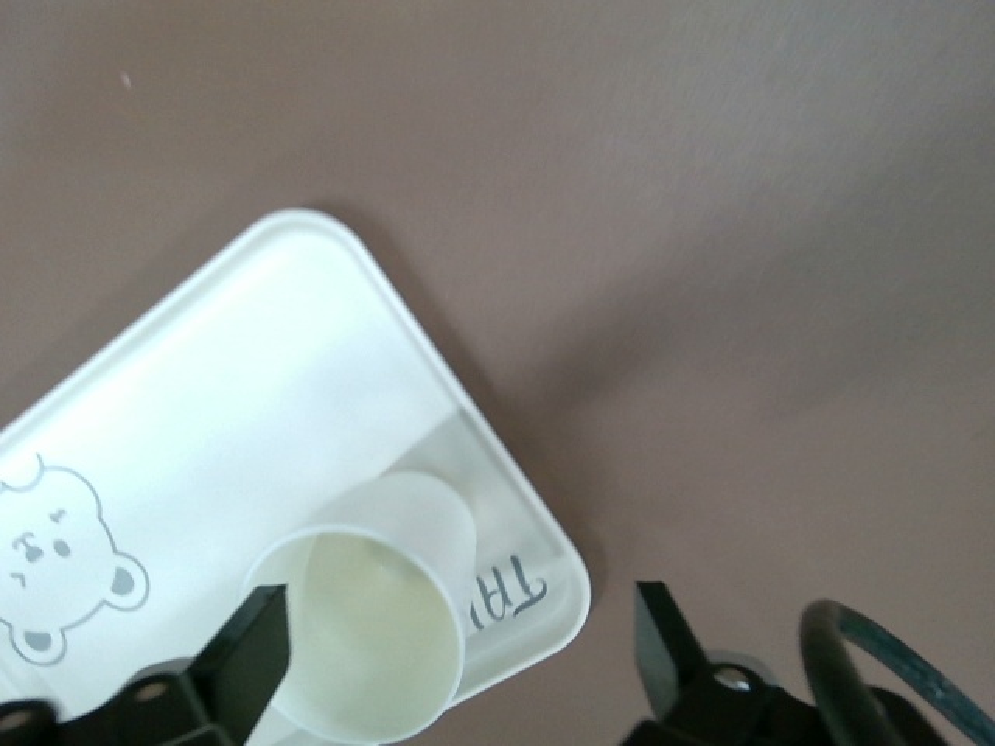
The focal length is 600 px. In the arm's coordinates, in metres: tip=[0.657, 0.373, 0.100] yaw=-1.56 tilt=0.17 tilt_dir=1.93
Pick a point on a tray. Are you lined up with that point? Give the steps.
Tray: at (233, 390)
Where the gripper would land: (509, 475)
Gap right in the image: about -0.122 m
Gap up in the image: about 0.036 m
Image right, in the arm's axes = (cos(yaw), sin(yaw)) = (cos(-1.56), sin(-1.56)) = (0.011, -1.000)
Image up, in the arm's axes = (-sin(yaw), cos(yaw)) = (1.000, 0.011)
Move = gap right * image right + gap up * image up = -0.122 * (0.011, -1.000) + 0.036 * (1.000, 0.011) = (0.035, 0.122) m
New position = tip + move = (0.657, 0.373) + (0.035, 0.122) = (0.692, 0.495) m
Length of the move = sqrt(0.035^2 + 0.122^2) = 0.127 m
Lined up (within 0.02 m)? 0.127 >= 0.02, so no
